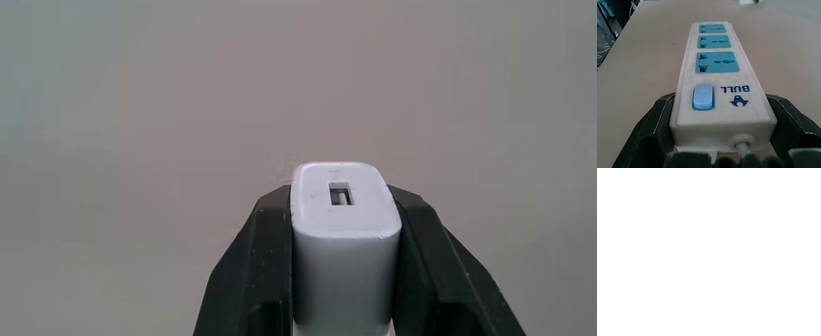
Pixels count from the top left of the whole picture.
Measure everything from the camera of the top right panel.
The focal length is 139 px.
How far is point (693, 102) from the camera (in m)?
0.07
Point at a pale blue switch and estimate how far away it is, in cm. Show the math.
Pixel: (702, 97)
Opposite edges: (693, 96), (713, 96)
Size in the image = 713 - 693 = 20 px
Real size: about 1.1 cm
Distance from the camera = focal length * real size / size in the image = 139 * 1.1 / 20 = 7.6 cm
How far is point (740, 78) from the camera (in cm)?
9.3
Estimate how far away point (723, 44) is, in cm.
13.5
